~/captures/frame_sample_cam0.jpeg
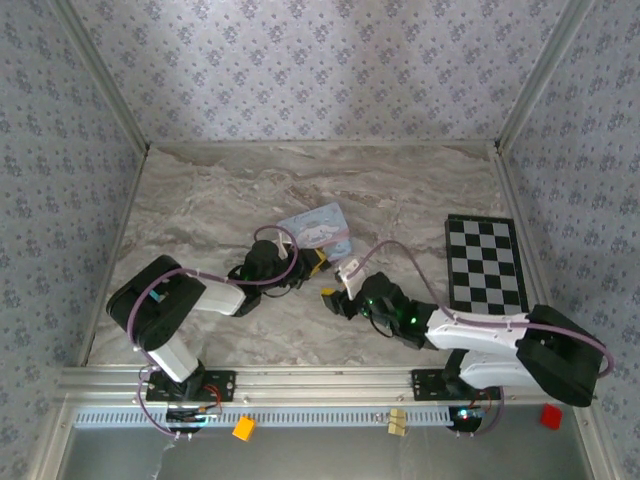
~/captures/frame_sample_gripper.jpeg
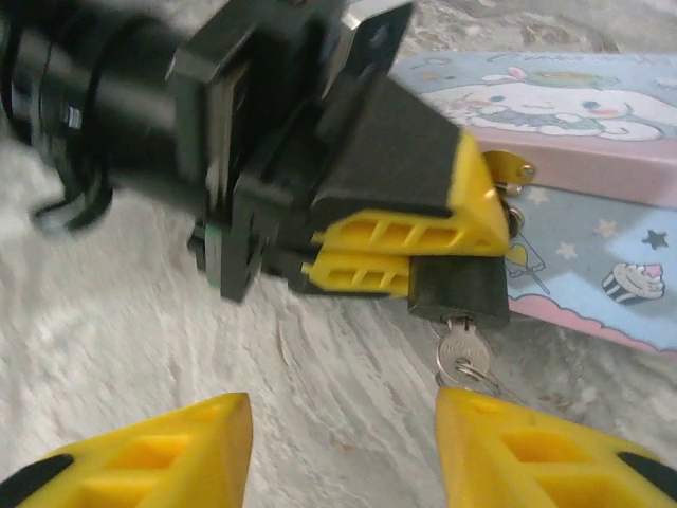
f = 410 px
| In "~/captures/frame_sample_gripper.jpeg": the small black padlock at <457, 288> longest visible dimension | 0.03 m |
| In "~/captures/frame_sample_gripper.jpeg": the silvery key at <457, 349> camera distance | 0.12 m |
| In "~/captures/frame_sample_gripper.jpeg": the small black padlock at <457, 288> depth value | 0.13 m |
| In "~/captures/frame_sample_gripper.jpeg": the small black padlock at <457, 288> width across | 0.02 m |
